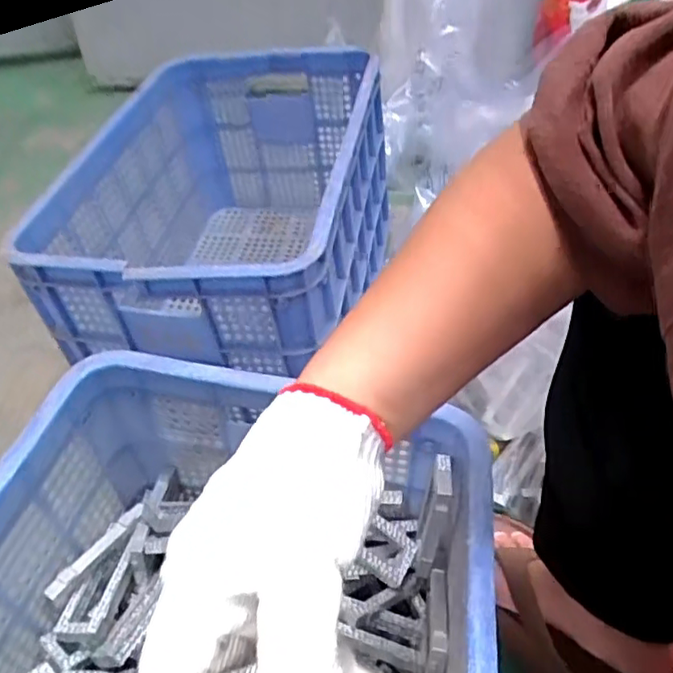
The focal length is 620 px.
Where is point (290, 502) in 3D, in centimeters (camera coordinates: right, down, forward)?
(-1.8, 6.5, 24.2)

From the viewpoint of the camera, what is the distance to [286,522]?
0.238 m

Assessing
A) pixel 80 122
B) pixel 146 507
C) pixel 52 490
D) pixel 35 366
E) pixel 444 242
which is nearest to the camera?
pixel 444 242

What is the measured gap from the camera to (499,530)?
67.9cm

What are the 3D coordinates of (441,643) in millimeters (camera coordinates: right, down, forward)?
(77, 227, 461)

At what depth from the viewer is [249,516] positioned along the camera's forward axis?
24.3cm

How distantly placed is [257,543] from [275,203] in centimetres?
88.5

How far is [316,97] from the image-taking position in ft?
3.019

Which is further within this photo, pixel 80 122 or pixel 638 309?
pixel 80 122

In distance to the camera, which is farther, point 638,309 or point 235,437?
point 235,437

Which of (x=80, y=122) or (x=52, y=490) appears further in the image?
(x=80, y=122)

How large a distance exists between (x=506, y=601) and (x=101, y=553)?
0.382m

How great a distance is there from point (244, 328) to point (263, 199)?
474mm

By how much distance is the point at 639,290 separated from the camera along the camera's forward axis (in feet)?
0.924

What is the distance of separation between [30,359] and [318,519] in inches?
32.61

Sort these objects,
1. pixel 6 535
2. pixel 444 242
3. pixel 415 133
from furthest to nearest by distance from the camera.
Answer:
1. pixel 415 133
2. pixel 6 535
3. pixel 444 242

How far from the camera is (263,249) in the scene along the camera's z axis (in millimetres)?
1030

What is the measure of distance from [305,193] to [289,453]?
0.851 m

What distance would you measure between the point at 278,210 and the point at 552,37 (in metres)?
0.569

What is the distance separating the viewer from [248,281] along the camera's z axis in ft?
1.896

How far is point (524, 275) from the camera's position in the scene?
0.943 feet

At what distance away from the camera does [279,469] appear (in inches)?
9.82

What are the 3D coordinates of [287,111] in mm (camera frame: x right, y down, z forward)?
(-75, -343, 955)
